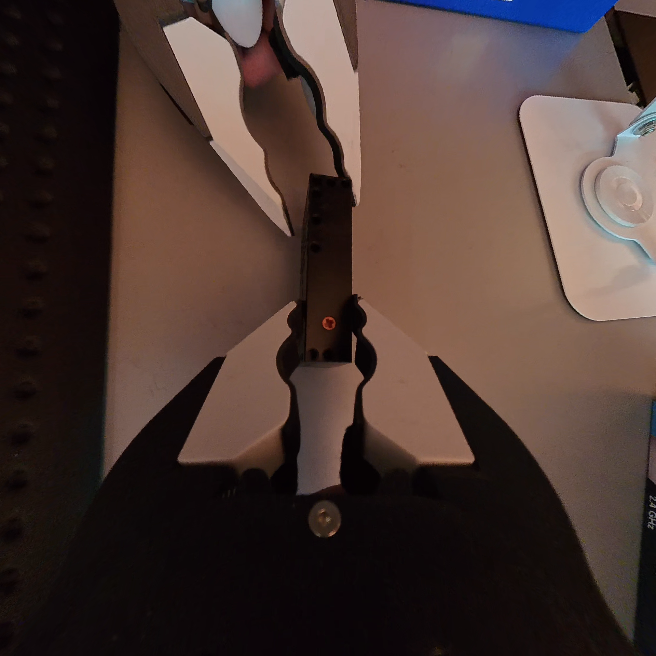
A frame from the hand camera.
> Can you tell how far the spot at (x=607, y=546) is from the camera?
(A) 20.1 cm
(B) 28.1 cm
A
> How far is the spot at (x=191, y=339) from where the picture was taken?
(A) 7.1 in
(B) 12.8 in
A
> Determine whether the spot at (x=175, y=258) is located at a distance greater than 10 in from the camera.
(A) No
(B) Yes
A
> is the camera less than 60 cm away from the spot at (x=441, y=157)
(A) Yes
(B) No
A
